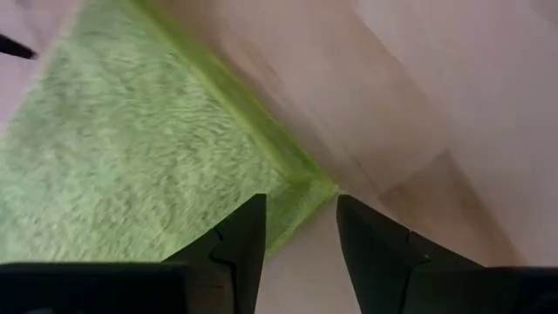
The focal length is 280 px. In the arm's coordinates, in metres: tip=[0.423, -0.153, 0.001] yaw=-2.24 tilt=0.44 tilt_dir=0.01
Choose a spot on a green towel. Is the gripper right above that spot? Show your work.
Green towel: pixel (144, 144)
Going straight down, the gripper lands at: (312, 203)
Offset right in the image ≈ -0.083 m
Offset up in the image ≈ 0.027 m
Image right, in the arm's axes = (cos(yaw), sin(yaw)) = (cos(-2.24), sin(-2.24)) = (-0.620, -0.784)
Image up, in the arm's axes = (-sin(yaw), cos(yaw)) = (0.784, -0.620)
Move = offset right × image right + offset up × image up = -0.083 × (-0.620, -0.784) + 0.027 × (0.784, -0.620) = (0.073, 0.048) m
Goal = tip + move = (0.423, -0.153) + (0.073, 0.048) = (0.496, -0.105) m
Distance to move = √(0.073² + 0.048²) = 0.087 m
Lined up (within 0.02 m)? 0.087 ≥ 0.02, so no
